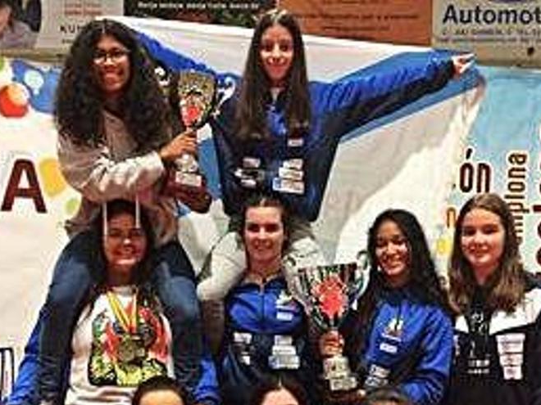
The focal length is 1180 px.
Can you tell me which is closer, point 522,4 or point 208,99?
point 208,99

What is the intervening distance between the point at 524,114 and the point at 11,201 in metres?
1.75

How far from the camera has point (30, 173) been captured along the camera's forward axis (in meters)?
3.52

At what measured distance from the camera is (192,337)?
10.2ft

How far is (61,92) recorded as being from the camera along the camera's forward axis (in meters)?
3.06

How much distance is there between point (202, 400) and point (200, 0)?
68.1 inches

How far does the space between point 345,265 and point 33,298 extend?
96 centimetres

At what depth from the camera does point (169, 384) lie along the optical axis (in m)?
2.93

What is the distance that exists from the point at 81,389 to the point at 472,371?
1.03 m

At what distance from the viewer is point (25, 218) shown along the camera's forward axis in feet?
11.6

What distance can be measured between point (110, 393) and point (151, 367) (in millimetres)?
124

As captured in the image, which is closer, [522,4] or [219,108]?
[219,108]

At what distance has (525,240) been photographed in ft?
13.3

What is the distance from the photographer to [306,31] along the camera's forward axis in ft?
14.1

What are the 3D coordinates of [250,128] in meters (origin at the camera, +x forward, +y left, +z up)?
(3.21, 0.05, 0.20)

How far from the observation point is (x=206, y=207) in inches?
135

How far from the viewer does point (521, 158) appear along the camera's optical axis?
4034 millimetres

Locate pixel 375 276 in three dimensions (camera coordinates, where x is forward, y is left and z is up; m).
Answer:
(3.32, -0.29, -0.21)

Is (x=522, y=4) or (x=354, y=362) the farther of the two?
(x=522, y=4)

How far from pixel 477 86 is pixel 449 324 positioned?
87 cm

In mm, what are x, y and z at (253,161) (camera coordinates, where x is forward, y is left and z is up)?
(3241, 46, 113)
